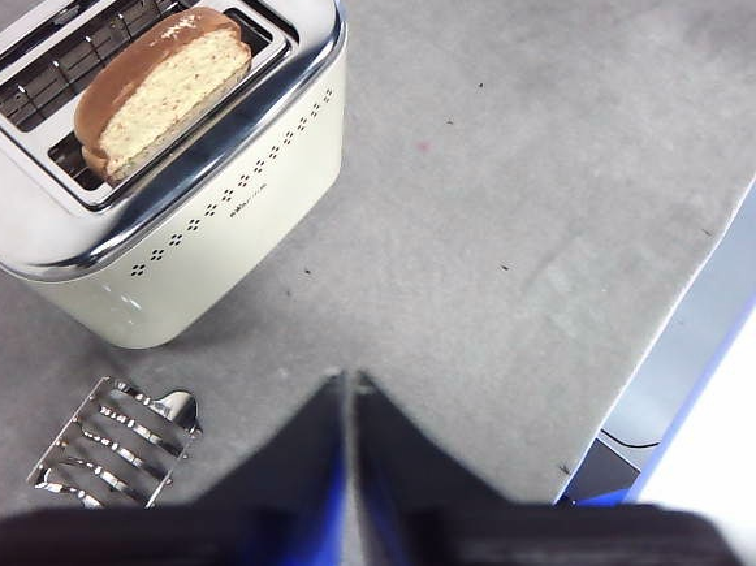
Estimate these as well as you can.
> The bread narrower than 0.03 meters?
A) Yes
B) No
B) No
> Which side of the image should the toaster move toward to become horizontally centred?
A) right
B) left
A) right
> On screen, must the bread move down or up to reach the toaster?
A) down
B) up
A) down
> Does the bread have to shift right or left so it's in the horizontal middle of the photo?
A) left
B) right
B) right
